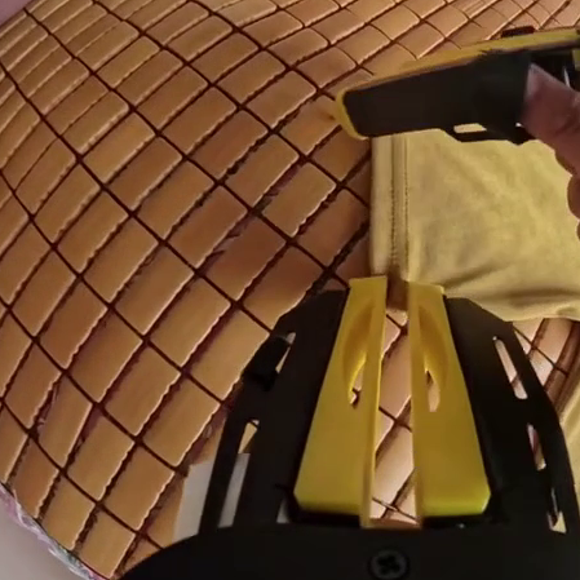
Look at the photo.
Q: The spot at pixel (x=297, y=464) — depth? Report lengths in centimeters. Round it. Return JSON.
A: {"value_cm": 7}
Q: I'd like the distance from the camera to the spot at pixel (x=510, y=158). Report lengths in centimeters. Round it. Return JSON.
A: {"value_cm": 18}
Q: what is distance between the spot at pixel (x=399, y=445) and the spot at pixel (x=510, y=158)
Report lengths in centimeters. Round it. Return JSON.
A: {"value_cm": 18}
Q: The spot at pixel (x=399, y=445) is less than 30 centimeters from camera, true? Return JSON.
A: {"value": true}
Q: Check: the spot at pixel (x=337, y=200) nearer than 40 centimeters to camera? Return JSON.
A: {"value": true}
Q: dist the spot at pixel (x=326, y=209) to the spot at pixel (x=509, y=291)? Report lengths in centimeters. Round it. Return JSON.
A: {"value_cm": 11}
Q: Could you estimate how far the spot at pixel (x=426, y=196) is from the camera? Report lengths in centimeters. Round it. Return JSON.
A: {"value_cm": 17}
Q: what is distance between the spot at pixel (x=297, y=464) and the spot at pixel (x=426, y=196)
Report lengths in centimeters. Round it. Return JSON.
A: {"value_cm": 15}
